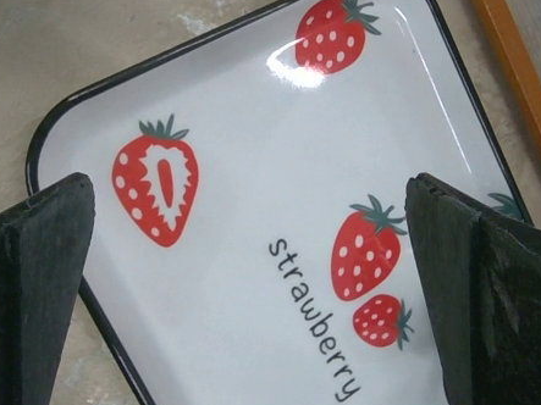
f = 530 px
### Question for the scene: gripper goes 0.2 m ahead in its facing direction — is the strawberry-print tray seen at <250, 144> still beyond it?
no

